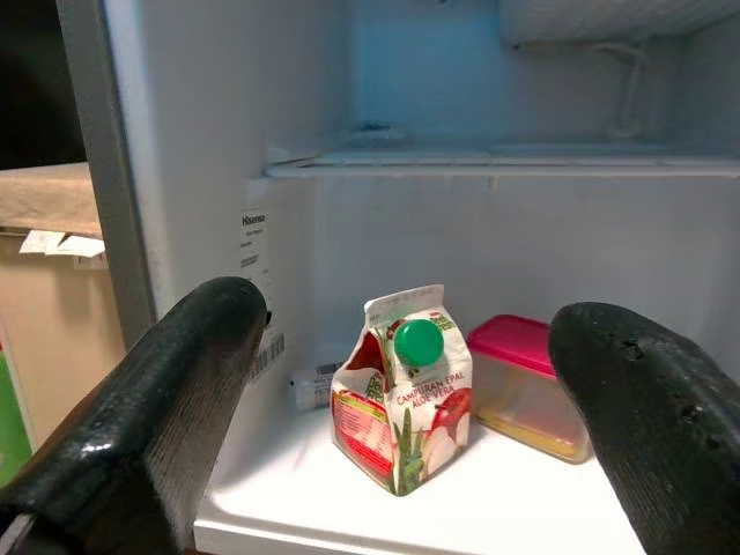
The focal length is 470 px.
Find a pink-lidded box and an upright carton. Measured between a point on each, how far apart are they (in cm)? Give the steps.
Pink-lidded box: pixel (538, 385), depth ≈ 29.8 cm
Upright carton: pixel (402, 387), depth ≈ 27.7 cm
Offset across the image ≈ 8.9 cm
Depth offset = 29.8 - 27.7 = 2.1 cm
Straight-line distance = √(offset across the image² + depth offset²) = √(8.9² + 2.1²) = 9.1 cm
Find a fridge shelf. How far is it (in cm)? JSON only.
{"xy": [486, 509], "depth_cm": 27.0}
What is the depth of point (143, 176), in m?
0.222
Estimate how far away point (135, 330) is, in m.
0.245
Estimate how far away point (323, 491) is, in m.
0.288
